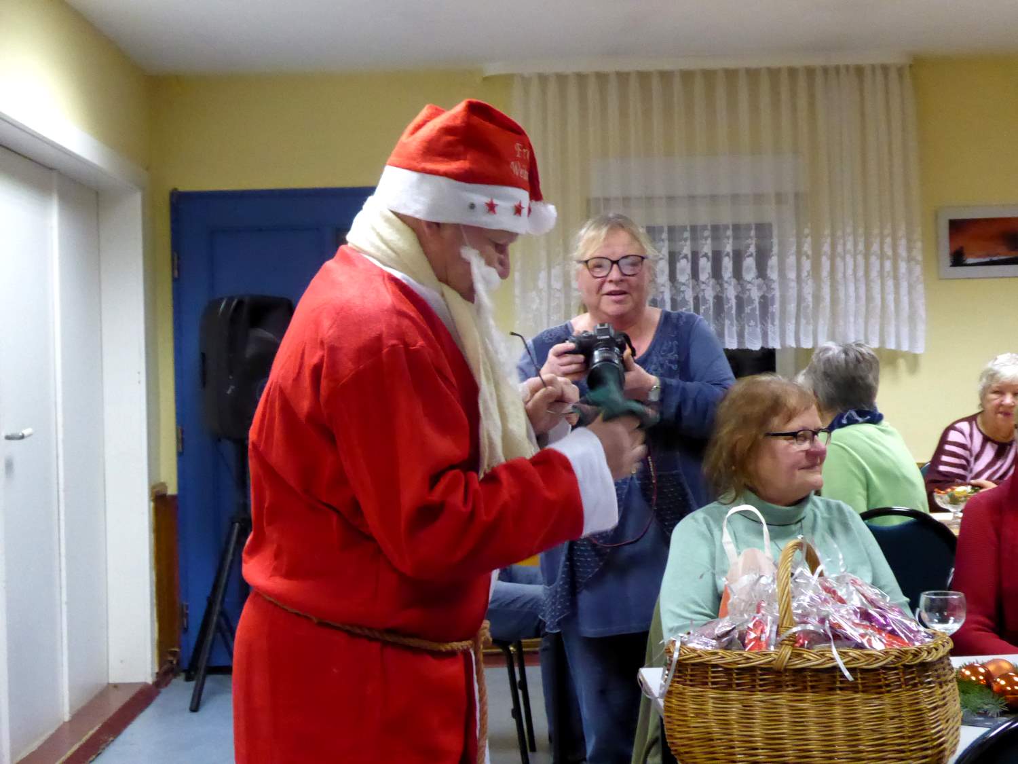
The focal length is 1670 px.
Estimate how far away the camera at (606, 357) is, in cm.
343.3
